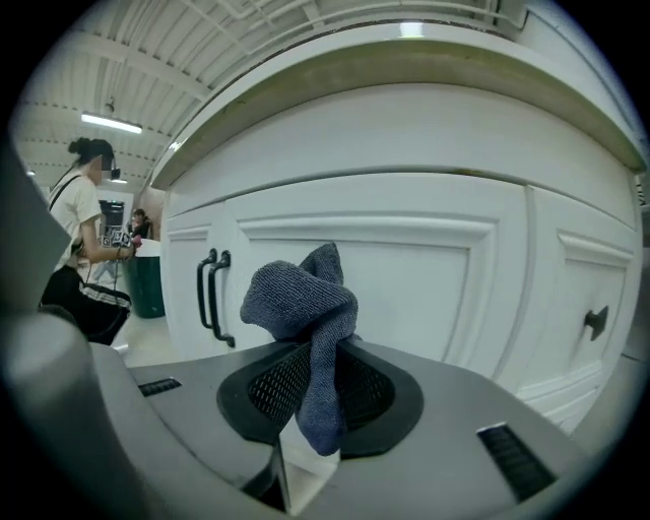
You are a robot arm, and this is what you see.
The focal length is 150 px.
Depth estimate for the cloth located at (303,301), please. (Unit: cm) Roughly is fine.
9 cm
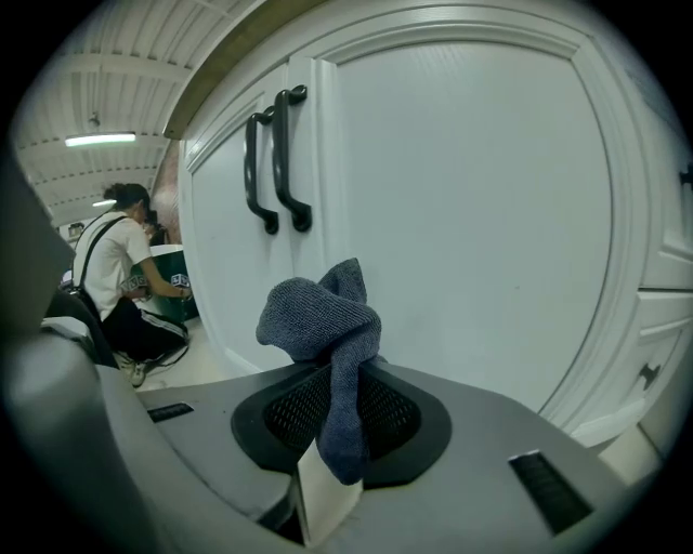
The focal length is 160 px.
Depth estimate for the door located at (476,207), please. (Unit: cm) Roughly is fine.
7 cm
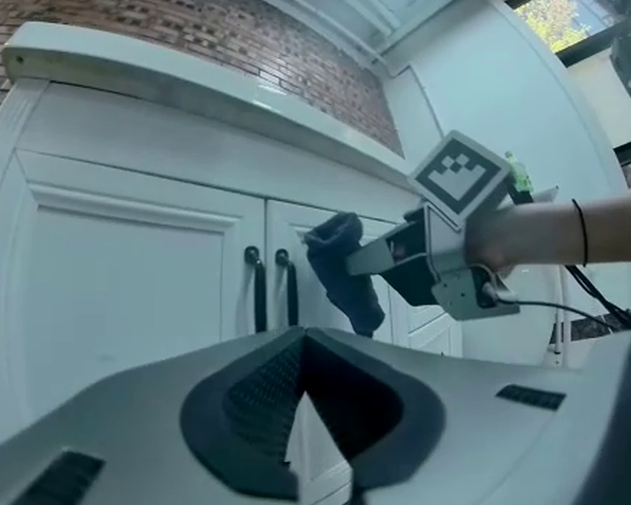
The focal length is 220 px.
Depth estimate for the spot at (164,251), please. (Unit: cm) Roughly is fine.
20 cm
